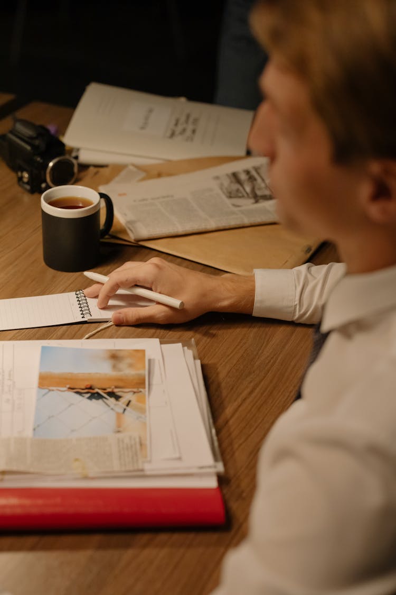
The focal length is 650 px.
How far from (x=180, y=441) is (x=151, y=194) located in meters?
0.73

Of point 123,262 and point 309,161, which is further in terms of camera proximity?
point 123,262

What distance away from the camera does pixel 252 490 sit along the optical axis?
0.75m

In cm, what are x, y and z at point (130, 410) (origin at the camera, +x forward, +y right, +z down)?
(82, -9, 14)

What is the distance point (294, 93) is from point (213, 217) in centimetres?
79

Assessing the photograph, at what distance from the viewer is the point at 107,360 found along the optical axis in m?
0.89

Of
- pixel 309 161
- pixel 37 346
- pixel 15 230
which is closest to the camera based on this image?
pixel 309 161

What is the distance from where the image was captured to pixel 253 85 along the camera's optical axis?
212 cm

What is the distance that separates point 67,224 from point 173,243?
0.23m

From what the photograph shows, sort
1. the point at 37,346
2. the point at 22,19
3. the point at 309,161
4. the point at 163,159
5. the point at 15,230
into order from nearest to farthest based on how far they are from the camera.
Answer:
the point at 309,161 → the point at 37,346 → the point at 15,230 → the point at 163,159 → the point at 22,19

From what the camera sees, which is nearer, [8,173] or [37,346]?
[37,346]

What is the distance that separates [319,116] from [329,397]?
0.24 m

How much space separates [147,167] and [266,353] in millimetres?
702

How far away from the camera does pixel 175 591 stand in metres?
0.64

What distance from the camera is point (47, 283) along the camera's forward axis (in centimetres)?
112

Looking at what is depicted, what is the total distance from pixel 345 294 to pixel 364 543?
23 centimetres

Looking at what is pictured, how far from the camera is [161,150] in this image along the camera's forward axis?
5.19ft

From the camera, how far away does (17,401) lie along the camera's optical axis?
0.81 meters

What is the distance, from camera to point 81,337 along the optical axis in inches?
38.6

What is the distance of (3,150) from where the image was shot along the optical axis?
1500 millimetres

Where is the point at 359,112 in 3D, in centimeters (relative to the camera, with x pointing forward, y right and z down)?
(51, 13, -15)

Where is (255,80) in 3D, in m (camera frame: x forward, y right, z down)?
(2.11, 0.19, -0.71)

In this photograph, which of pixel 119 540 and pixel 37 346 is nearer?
pixel 119 540
